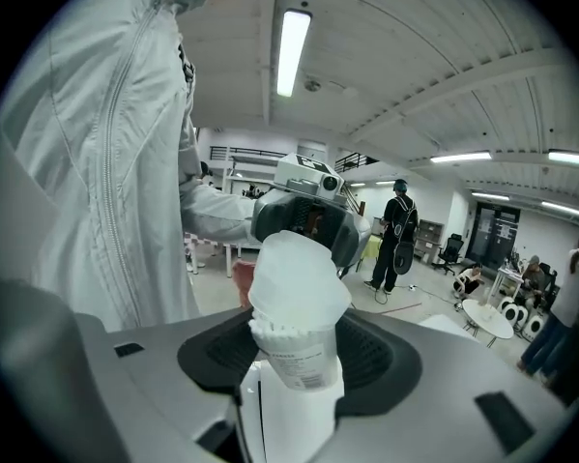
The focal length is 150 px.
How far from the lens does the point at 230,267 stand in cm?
216.2

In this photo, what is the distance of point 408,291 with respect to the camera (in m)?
2.054

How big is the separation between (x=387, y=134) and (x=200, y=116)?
4533 millimetres

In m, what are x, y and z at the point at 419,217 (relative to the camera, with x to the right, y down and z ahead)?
(4.557, -0.516, 4.047)

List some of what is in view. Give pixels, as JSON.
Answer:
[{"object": "frosted white lid", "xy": [292, 272]}, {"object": "cotton swab container", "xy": [296, 353]}]

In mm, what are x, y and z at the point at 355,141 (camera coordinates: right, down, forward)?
(1589, -2234, 3094)

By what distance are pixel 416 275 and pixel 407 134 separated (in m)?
3.241

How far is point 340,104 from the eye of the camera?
2117mm

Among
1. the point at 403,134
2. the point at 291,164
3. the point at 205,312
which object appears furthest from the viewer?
the point at 403,134

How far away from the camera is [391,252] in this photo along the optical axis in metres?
1.999

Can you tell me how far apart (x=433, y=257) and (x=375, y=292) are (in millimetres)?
3471

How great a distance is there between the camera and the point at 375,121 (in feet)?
7.222

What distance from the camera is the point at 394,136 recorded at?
8.446 ft

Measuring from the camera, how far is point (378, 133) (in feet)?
8.921

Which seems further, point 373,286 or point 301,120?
point 301,120

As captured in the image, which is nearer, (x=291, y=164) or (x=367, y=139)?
(x=291, y=164)

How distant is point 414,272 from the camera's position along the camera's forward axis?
2.901 metres

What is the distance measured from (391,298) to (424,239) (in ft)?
11.859
